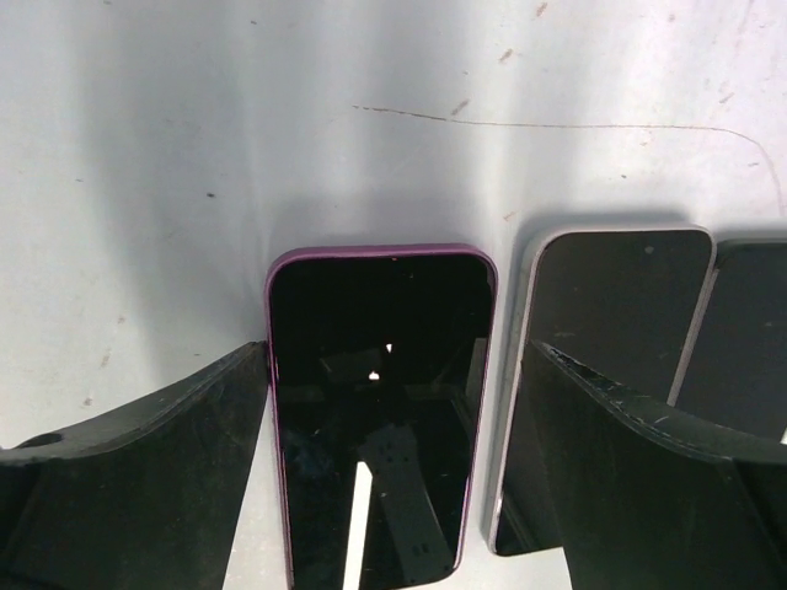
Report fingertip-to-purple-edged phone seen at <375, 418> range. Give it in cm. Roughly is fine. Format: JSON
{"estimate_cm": 3}
